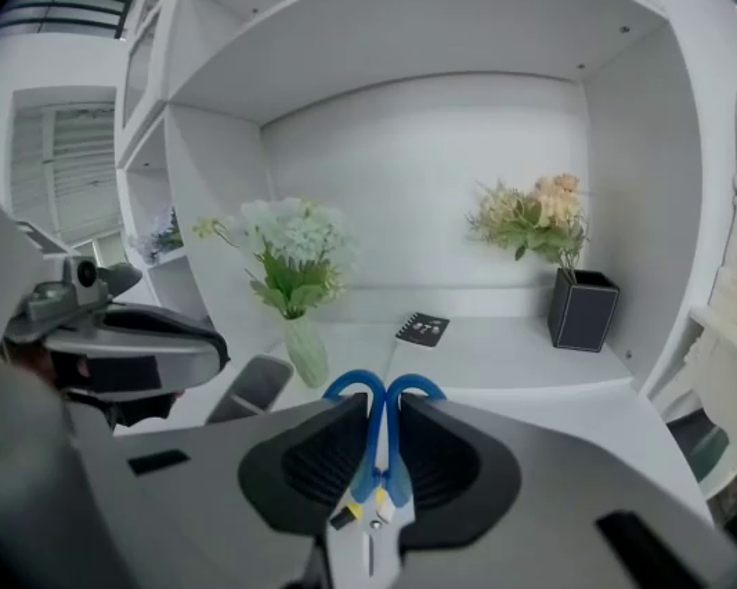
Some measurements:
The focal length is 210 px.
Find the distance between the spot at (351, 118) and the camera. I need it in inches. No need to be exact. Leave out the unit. 14
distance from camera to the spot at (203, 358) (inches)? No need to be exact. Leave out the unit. 4
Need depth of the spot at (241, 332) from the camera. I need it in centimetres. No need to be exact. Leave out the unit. 39
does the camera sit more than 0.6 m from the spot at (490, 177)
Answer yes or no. no
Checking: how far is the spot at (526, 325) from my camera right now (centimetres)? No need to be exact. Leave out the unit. 35
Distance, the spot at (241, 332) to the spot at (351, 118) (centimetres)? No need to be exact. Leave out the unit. 49
